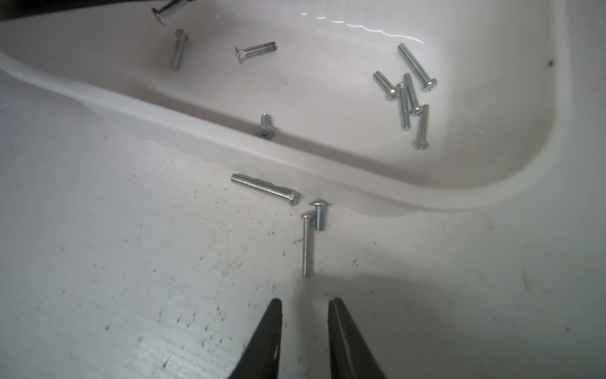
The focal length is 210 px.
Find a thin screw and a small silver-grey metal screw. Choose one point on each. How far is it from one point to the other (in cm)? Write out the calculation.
Thin screw: pixel (282, 192), depth ~ 13.3 cm
Small silver-grey metal screw: pixel (430, 82), depth ~ 15.3 cm
Difference across the image ~ 12.8 cm
Depth difference = 15.3 - 13.3 = 2.0 cm
Distance = sqrt(difference across the image**2 + depth difference**2) = sqrt(12.8**2 + 2.0**2) = 13.0 cm
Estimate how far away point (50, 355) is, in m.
0.108
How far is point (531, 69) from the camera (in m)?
0.101
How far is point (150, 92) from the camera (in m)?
0.158
